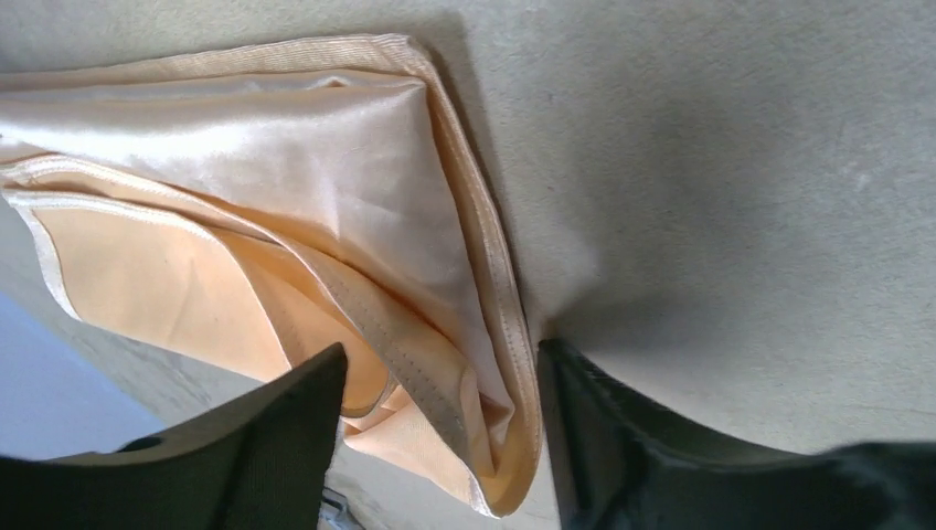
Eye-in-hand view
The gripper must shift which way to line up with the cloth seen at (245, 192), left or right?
Left
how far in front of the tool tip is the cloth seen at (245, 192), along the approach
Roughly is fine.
3 cm
